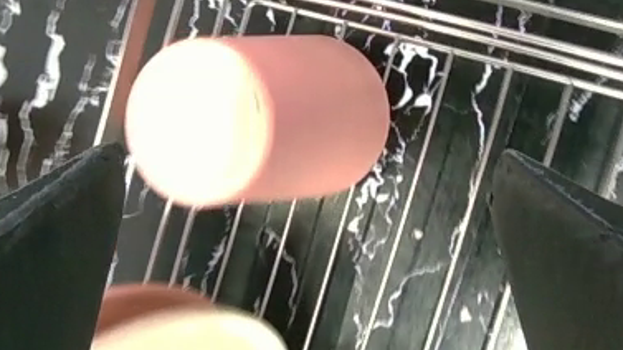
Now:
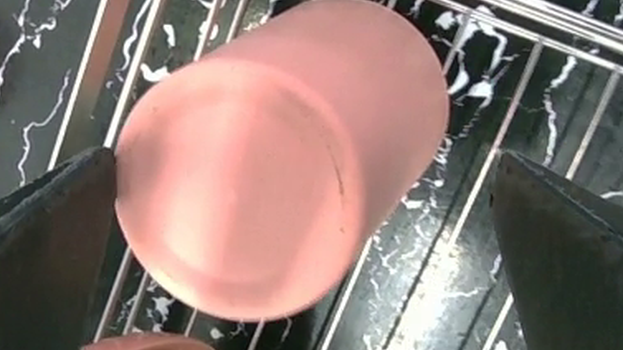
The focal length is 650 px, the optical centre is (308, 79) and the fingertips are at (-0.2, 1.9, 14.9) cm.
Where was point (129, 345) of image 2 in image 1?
[150, 287]
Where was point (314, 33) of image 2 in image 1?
[267, 42]
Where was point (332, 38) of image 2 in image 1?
[281, 45]
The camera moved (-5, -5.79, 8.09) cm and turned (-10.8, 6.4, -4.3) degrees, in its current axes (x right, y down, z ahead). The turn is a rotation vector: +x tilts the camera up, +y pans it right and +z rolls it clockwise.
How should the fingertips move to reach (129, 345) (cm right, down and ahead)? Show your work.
Same point in image 1: (150, 287)
Lens distortion: small
Without the rotation = (150, 287) rotated by (10.8, -6.4, 4.3) degrees = (68, 148)
Disparity in y = 148 - 345 = -197 px
Pixels from centre = 148 - 79 = 69 px
Depth = (focal length * move down - pixels from centre * move ahead) / disparity = (650 * (-5.79) - 69 * 8.09) / (-197) = (-3763.5 - 558.21) / (-197) = -4321.71 / (-197) = 21.9 cm
Right of the camera: about -6.1 cm
Down from the camera: about 9.1 cm
From the fingertips = (right, down, depth) - fingertips = (-6.1, 9.1, 21.9) - (-0.2, 1.9, 14.9) = (-5.9, 7.2, 7.0) cm
Between the fingers? no
